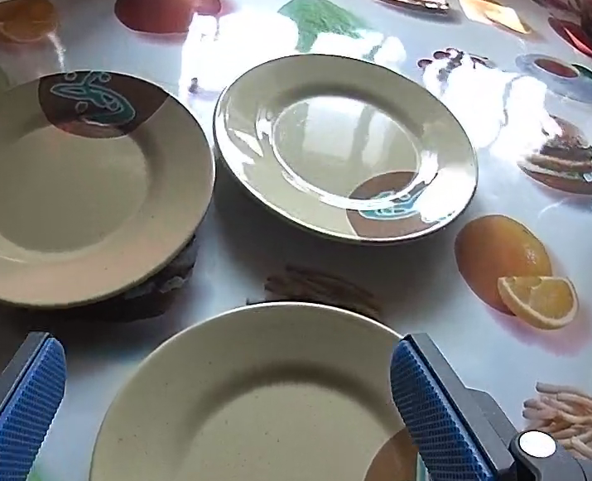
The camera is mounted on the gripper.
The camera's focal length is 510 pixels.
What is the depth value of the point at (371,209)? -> 24.9 cm
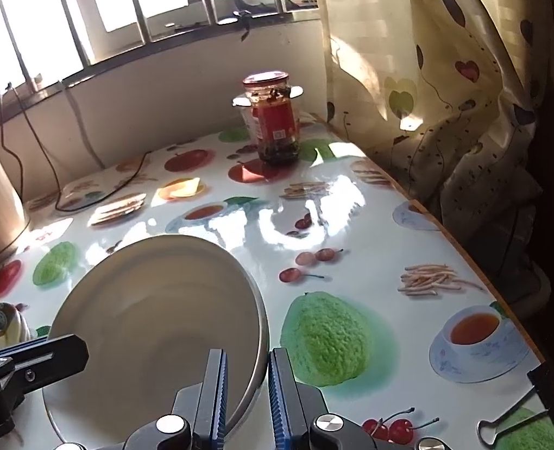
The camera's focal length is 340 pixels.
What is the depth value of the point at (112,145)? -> 66.0 cm
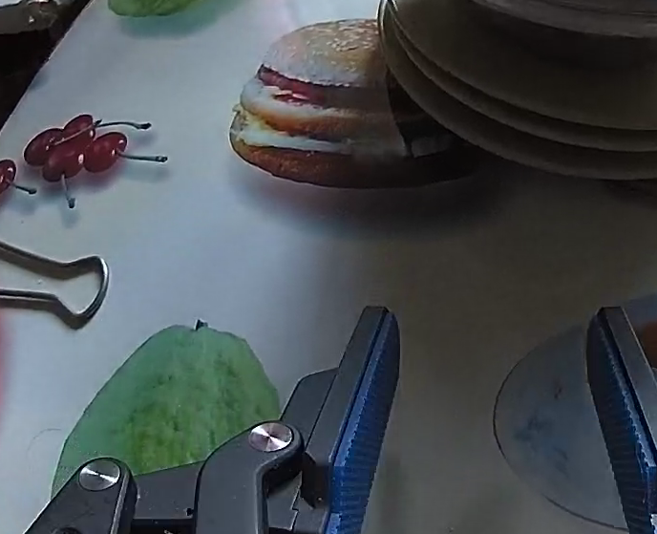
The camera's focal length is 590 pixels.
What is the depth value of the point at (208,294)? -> 16.5 cm
